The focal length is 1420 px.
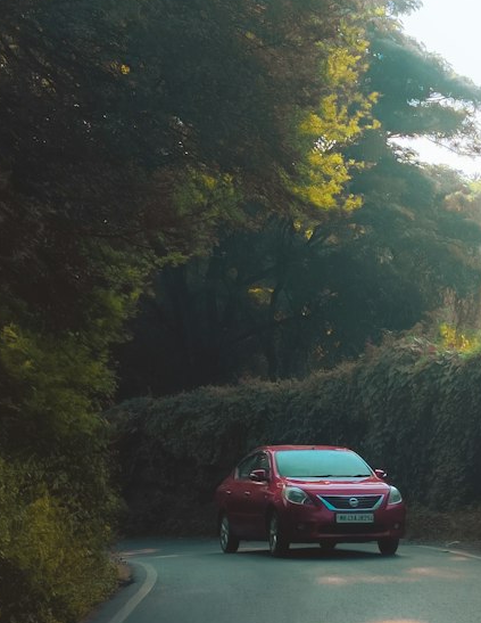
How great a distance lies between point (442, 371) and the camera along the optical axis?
3206 cm

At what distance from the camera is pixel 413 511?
3172cm

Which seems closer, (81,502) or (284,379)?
(81,502)

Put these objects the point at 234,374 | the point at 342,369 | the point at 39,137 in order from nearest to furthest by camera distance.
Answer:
the point at 39,137 < the point at 342,369 < the point at 234,374

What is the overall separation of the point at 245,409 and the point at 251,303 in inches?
361

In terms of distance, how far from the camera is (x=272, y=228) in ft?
147

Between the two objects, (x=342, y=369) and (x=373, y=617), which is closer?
(x=373, y=617)

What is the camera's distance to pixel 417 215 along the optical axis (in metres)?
45.8

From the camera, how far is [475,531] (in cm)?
2829

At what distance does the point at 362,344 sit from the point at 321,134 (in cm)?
2895

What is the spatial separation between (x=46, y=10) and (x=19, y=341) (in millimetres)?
8526

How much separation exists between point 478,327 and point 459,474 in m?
18.3

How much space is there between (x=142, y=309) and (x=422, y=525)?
18337mm

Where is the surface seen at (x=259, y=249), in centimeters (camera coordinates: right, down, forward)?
(63, -198, 4555)

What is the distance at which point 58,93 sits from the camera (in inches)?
460

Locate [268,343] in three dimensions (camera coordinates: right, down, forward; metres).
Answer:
(0.97, 1.06, 47.93)

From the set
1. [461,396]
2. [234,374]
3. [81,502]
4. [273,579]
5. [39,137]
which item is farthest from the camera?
[234,374]

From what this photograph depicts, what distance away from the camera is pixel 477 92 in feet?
160

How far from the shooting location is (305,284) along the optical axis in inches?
1806

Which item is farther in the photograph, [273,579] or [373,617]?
[273,579]

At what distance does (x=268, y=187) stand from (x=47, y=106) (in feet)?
8.75

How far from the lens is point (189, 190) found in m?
14.0

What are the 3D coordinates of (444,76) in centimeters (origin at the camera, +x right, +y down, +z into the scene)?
(698, -803, 4810)
